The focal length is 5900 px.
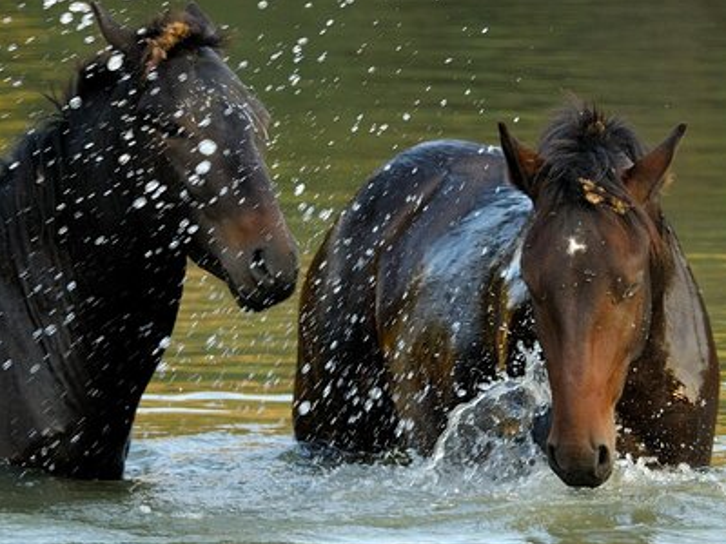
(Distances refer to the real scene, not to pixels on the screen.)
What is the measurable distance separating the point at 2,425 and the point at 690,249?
12.4 meters

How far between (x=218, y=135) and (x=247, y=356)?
7.52 meters

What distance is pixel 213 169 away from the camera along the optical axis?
20.8m

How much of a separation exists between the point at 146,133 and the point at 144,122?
5cm

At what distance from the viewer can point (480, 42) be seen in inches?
2096

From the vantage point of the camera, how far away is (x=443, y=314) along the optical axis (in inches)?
853

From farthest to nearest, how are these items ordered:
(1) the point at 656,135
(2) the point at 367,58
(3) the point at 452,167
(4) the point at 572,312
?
(2) the point at 367,58 → (1) the point at 656,135 → (3) the point at 452,167 → (4) the point at 572,312

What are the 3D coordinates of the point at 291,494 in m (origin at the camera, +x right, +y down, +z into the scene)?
(-0.27, 0.82, 21.83)

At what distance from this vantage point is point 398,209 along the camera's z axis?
2383cm

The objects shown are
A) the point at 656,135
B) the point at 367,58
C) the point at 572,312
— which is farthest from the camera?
the point at 367,58

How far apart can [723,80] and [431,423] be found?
28093 millimetres

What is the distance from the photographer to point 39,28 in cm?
5585

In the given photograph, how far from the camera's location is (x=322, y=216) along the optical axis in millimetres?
34906

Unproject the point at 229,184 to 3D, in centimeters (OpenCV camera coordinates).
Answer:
(-47, -31, 2070)

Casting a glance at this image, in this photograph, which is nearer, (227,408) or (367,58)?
(227,408)

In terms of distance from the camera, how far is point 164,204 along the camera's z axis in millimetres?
21026

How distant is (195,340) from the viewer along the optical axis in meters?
28.8

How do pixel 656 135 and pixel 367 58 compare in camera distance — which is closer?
pixel 656 135

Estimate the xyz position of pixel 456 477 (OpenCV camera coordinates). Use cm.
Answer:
(34, 74, 2119)

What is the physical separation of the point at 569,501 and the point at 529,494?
6.6 inches

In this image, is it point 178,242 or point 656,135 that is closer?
point 178,242

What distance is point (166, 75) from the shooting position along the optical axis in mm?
21043

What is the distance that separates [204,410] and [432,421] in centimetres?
436
